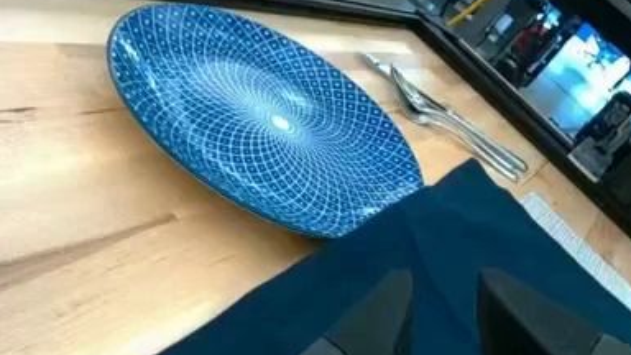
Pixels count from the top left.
Q: Camera distance of the spot at <73, 9>? (Unit: cm) Roughly is fine. Return JSON.
A: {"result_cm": 37}
Q: How far off is the spot at <114, 309> from whoever took this picture? (Unit: cm) Roughly is fine. Return JSON.
A: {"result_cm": 23}
Q: The spot at <541, 265> is it farther from camera than the spot at <40, 68>? Return JSON.
A: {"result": true}
